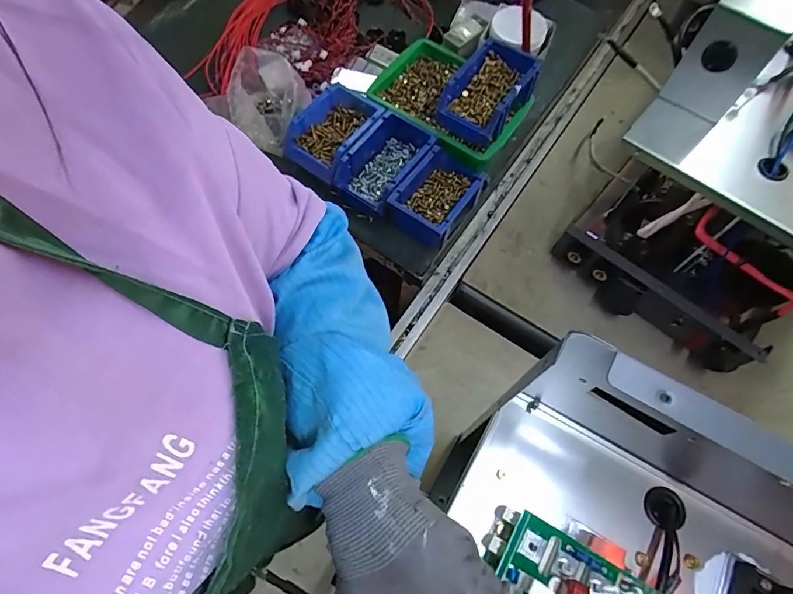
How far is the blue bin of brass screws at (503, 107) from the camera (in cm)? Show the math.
Edge pixels: (521, 51), (453, 134)
Real size ≈ 18.2 cm
Size in the image = √((521 − 453)² + (134 − 51)²) = 107 px
Focal length ≈ 450 px
Depth = focal length × real size ÷ size in the image = 450 × 18.2 ÷ 107 = 76.5 cm
